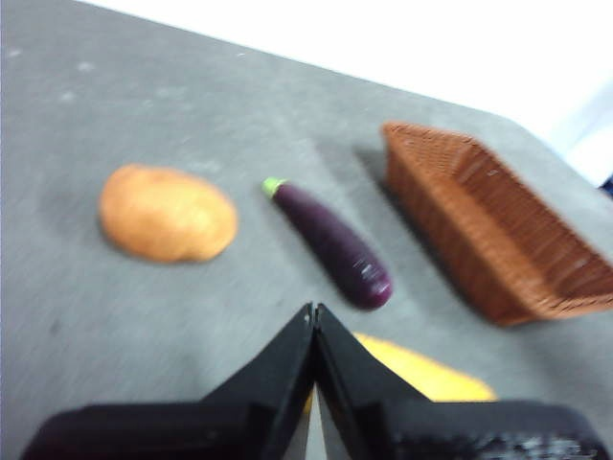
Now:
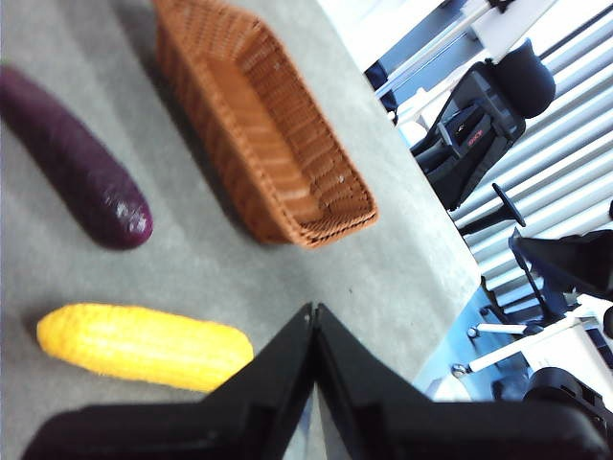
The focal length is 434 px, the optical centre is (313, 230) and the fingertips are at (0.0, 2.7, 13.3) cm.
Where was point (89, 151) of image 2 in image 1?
[343, 232]
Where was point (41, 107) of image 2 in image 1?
[311, 206]
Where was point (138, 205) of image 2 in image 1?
[379, 271]
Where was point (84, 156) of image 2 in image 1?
[340, 234]
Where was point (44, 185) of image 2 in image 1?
[312, 261]
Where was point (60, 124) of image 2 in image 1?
[324, 214]
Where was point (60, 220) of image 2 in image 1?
[323, 286]
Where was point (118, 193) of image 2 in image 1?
[364, 259]
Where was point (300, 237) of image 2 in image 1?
[536, 303]
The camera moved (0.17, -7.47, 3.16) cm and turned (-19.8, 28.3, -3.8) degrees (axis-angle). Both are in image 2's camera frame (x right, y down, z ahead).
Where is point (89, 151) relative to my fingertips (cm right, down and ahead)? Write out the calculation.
Same point in image 1: (343, 232)
Lens distortion: small
Corrected for the turn = (343, 232) rotated by (19.8, -28.3, 3.8) degrees = (114, 59)
Parallax in y = 59 − 151 = -92 px
Pixels from centre = 59 − 230 = -171 px
Depth = (focal length × move down − pixels from centre × move ahead) / parallax = (434 × (-7.47) − (-171) × 3.16) / (-92) = (-3241.98 − (-540.36)) / (-92) = -2701.62 / (-92) = 29.4 cm
Right of the camera = (x − centre x) × depth / focal length = (89 − 313) × 29.4 / 434 = -15.2 cm
Down from the camera = (y − centre y) × depth / focal length = (151 − 230) × 29.4 / 434 = -5.4 cm
From the fingertips = (right, down, depth) − fingertips = (-15.2, -5.4, 29.4) − (0.0, 2.7, 13.3) = (-15.2, -8.1, 16.1) cm
If I closed now, would that point be between the fingertips? no
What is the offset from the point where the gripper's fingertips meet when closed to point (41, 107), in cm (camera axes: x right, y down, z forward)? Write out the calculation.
Same point in image 1: (311, 206)
Lens distortion: small
Corrected for the turn = (311, 206) rotated by (19.8, -28.3, 3.8) degrees = (71, 18)
Parallax in y = 18 − 107 = -89 px
Pixels from centre = 18 − 230 = -212 px
Depth = (focal length × move down − pixels from centre × move ahead) / parallax = (434 × (-7.47) − (-212) × 3.16) / (-89) = (-3241.98 − (-669.92)) / (-89) = -2572.06 / (-89) = 28.9 cm
Right of the camera = (x − centre x) × depth / focal length = (41 − 313) × 28.9 / 434 = -18.1 cm
Down from the camera = (y − centre y) × depth / focal length = (107 − 230) × 28.9 / 434 = -8.2 cm
From the fingertips = (right, down, depth) − fingertips = (-18.1, -8.2, 28.9) − (0.0, 2.7, 13.3) = (-18.1, -10.9, 15.6) cm
If I closed now, would that point be between the fingertips? no
